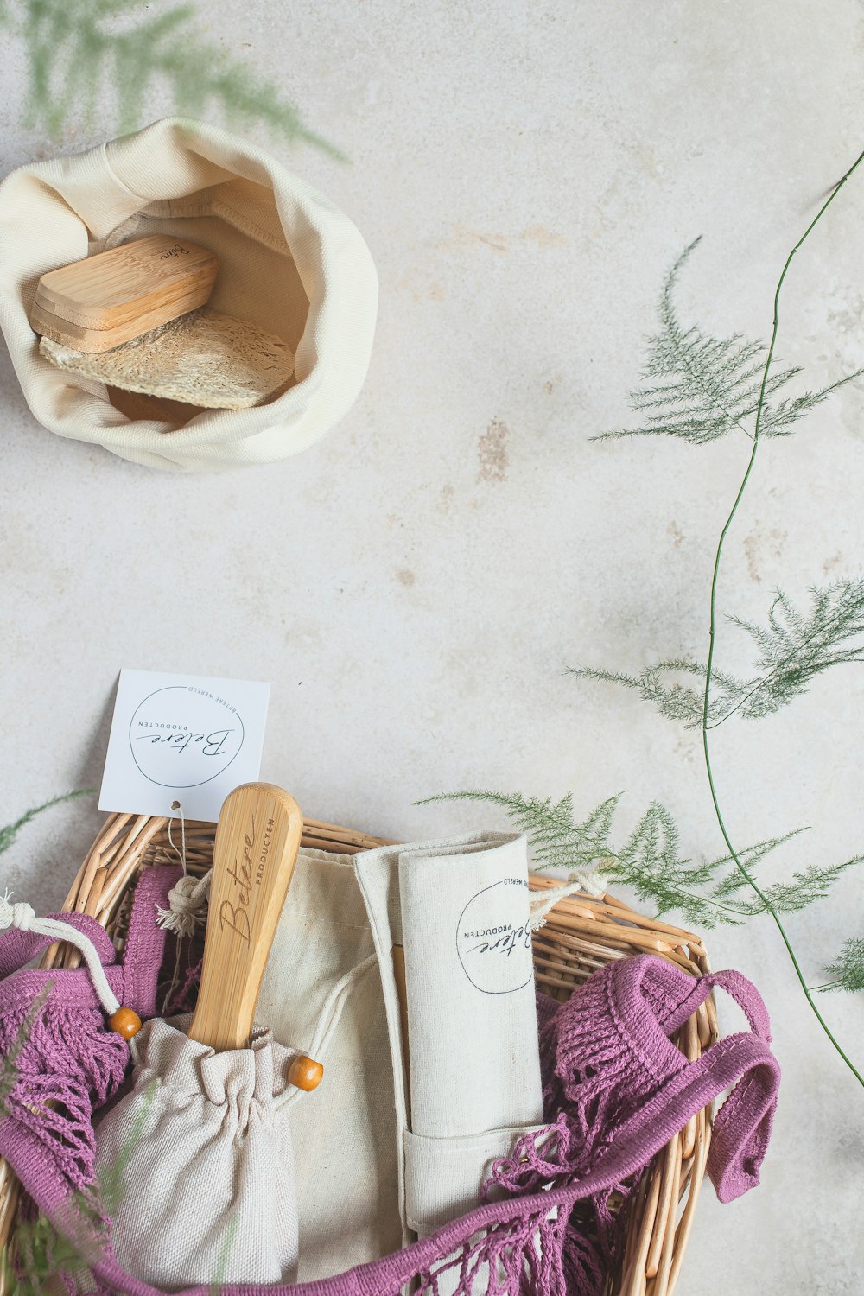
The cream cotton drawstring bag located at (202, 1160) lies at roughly 25.3 inches from the camera.
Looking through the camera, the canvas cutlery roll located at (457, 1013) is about 25.8 inches away.
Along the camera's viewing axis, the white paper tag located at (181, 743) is 29.8 inches out.
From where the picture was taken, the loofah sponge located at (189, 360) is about 26.5 inches away.
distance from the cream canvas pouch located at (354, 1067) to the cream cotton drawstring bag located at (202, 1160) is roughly 3.7 inches
